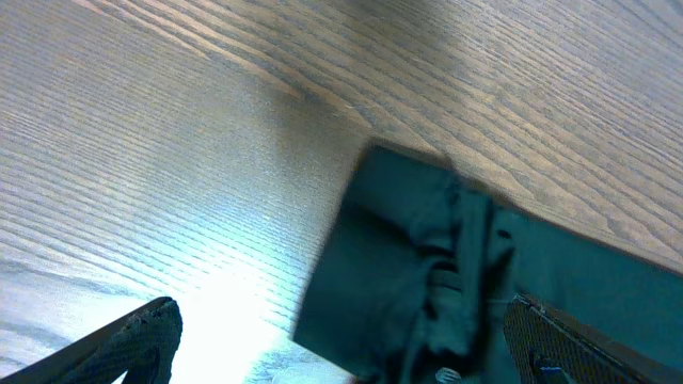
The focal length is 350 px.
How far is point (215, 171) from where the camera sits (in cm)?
26.4

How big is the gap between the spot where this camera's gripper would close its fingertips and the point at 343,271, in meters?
0.185

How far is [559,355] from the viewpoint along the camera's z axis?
0.244 feet

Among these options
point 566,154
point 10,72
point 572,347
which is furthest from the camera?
point 566,154

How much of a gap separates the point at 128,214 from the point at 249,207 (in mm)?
87

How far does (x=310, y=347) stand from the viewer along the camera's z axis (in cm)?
27.9

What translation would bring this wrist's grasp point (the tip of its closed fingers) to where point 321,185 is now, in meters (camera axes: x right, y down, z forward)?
(-0.017, -0.039, 0.182)

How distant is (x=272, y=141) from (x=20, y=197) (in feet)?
0.594

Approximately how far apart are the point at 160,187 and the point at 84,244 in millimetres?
68

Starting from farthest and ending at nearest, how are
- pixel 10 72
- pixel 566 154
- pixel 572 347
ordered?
pixel 566 154 > pixel 10 72 > pixel 572 347

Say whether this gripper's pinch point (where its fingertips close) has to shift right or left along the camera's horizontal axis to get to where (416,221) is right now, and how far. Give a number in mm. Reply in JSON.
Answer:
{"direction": "right", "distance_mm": 60}

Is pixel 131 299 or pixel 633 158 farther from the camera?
pixel 633 158

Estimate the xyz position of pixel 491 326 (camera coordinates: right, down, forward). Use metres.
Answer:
(0.125, 0.115, 0.293)

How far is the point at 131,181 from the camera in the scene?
254mm

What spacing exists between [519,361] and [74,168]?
0.968 ft

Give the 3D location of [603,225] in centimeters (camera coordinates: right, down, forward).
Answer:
(24.2, 3.1, 32.0)

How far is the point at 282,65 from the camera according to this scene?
0.270m

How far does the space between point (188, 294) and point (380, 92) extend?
0.719ft

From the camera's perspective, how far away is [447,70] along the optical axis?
0.292 m

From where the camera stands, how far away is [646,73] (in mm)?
322

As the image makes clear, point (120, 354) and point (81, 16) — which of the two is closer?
point (120, 354)

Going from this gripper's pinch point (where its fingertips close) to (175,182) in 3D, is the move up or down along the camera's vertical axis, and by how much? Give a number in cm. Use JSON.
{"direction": "up", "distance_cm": 4.1}

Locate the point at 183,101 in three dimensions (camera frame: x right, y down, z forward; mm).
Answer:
(-121, -68, 259)

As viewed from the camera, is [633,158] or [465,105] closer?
[465,105]

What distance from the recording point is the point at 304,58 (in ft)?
0.894

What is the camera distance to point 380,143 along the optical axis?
0.932 ft

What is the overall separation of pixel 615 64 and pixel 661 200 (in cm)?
13.7
